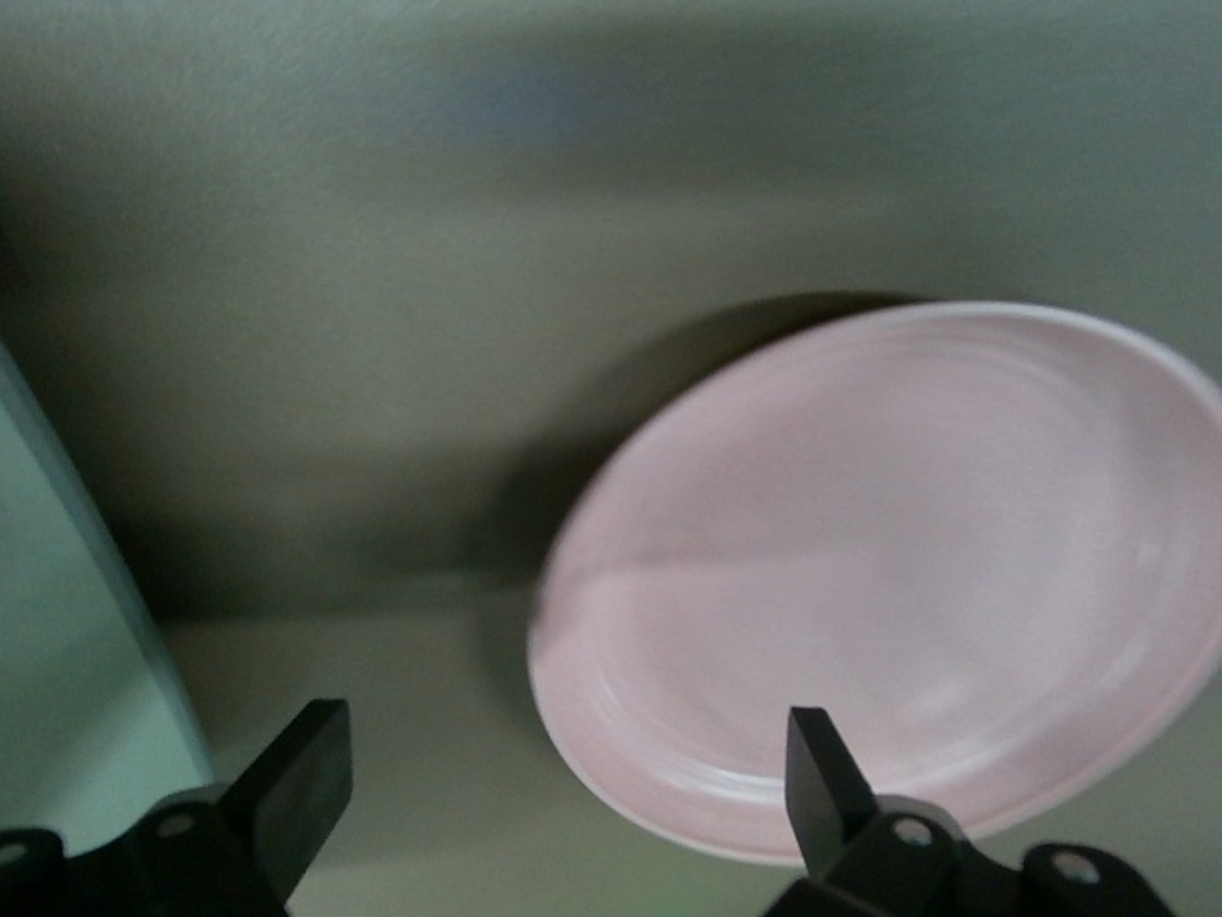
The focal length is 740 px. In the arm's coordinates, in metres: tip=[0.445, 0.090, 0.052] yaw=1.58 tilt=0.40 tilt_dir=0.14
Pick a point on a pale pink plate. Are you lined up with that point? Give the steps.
Pale pink plate: at (930, 524)
Spot straight below the gripper: (569, 621)
Offset right in the picture ≈ 0.104 m
Offset up in the picture ≈ 0.017 m
Picture right, in the arm's axes = (cos(yaw), sin(yaw)) = (cos(1.58), sin(1.58)) = (-0.009, 1.000)
Picture up, in the arm's axes = (-sin(yaw), cos(yaw)) = (-1.000, -0.009)
Move = offset right × picture right + offset up × picture up = 0.104 × (-0.009, 1.000) + 0.017 × (-1.000, -0.009) = (-0.018, 0.104) m
Goal = tip + move = (0.445, 0.090) + (-0.018, 0.104) = (0.427, 0.194) m
Length of the move = √((-0.018)² + 0.104²) = 0.106 m
Lined up (within 0.02 m)? 0.106 ≥ 0.02, so no
